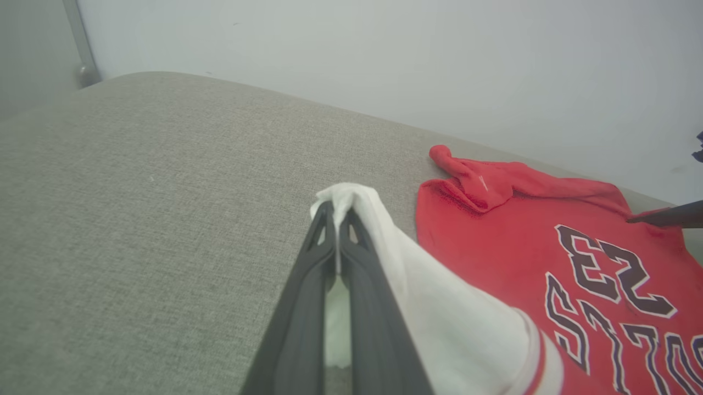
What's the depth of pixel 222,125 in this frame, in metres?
About 0.283 metres.
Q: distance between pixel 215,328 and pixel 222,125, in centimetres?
Around 21.2 centimetres, point to point.
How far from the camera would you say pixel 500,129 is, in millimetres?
Close to 593 millimetres.
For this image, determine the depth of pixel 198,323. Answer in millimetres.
Its depth is about 138 millimetres.
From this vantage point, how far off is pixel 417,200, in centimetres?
It's about 24.4 centimetres away.
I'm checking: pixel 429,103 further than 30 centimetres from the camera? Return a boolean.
True
